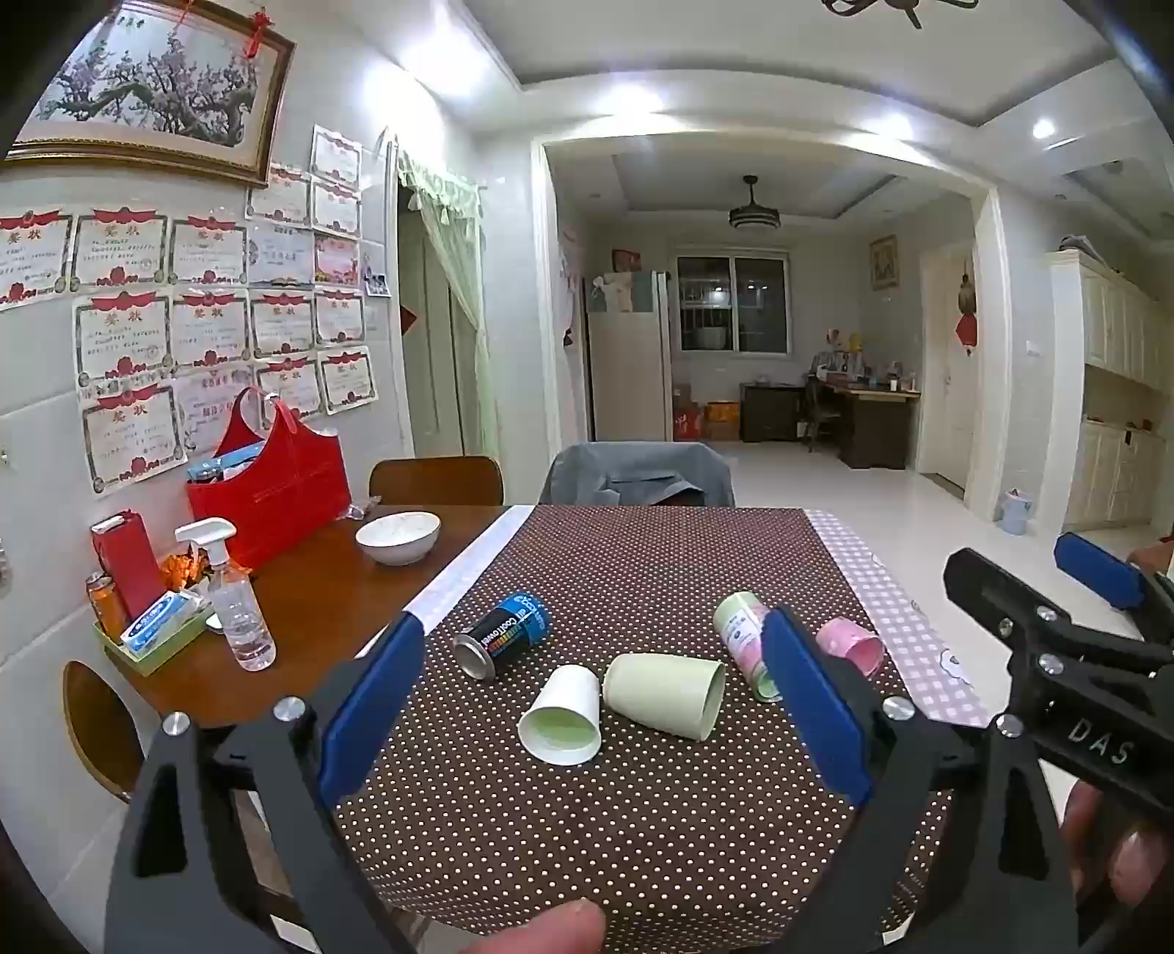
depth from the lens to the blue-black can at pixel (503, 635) 486 mm
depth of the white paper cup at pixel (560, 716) 383 mm
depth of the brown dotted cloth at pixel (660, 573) 717 mm
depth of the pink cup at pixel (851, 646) 401 mm
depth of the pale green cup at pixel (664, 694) 373 mm
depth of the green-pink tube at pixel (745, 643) 442 mm
